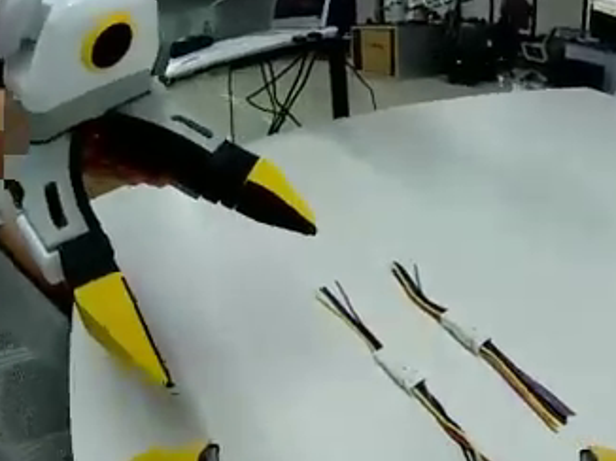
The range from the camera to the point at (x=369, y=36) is 4.3 meters.
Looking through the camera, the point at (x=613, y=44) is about 2.9 meters away.
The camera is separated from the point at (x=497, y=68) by 3.9 meters.
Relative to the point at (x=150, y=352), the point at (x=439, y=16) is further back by 4.1 meters.
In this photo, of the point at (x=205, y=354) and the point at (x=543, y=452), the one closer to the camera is the point at (x=543, y=452).
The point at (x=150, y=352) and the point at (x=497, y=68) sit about 4.8 meters from each other.
